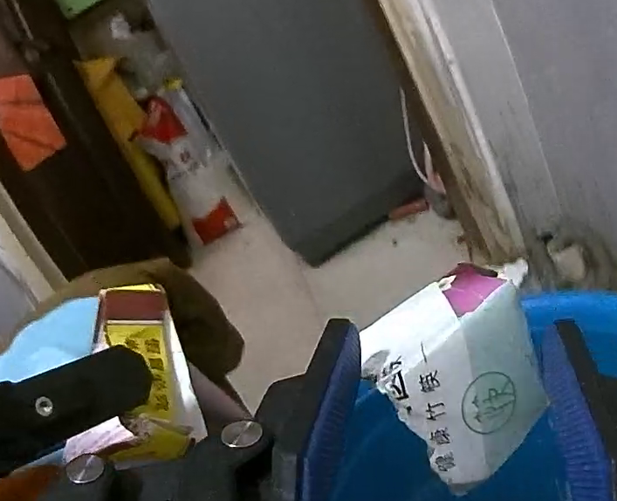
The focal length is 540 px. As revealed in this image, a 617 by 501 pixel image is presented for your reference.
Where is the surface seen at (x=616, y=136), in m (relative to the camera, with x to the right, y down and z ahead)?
(0.388, -0.143, 0.591)

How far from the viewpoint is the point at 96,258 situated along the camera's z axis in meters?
1.577

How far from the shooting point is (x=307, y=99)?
111.9 cm

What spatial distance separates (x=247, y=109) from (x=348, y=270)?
421mm

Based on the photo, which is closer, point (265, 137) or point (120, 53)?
point (265, 137)

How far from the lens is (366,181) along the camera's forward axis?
1.226m

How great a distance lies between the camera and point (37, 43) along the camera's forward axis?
134.2 cm

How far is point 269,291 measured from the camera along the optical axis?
4.353 feet

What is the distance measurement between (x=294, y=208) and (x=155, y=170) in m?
0.663

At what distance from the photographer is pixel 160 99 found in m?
1.618

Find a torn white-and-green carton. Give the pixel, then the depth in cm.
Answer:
[474,390], 11.8 cm

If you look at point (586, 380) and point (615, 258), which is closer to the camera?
point (586, 380)

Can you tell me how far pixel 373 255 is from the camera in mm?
1213

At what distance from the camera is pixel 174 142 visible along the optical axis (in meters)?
1.611

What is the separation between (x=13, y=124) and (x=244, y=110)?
31.95 inches

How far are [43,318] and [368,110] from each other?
3.131 feet

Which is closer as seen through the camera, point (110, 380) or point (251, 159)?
point (110, 380)

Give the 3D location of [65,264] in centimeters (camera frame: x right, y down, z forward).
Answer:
(-42.6, 3.3, 86.7)
